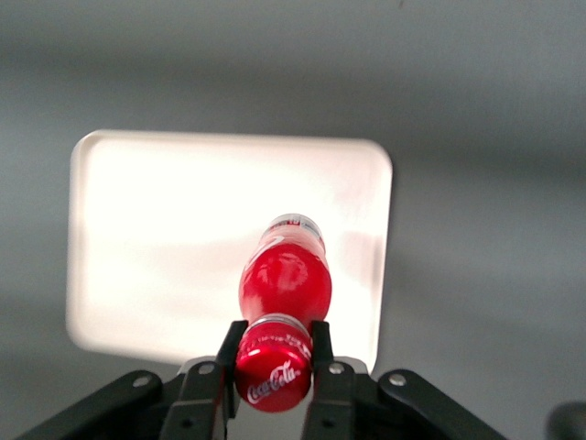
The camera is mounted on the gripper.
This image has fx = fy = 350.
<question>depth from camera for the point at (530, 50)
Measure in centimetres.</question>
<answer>Approximately 35.8 centimetres.</answer>
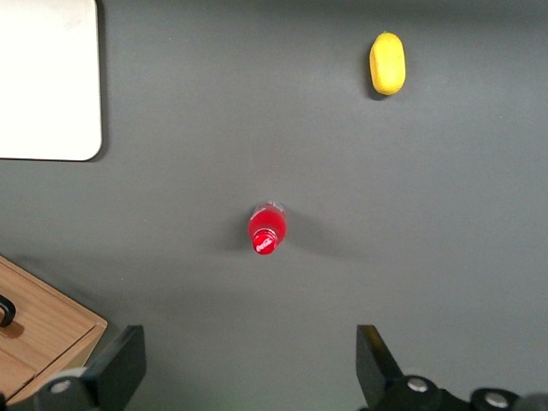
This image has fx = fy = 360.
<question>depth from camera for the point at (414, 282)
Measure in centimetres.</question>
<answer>Approximately 61.2 centimetres.</answer>
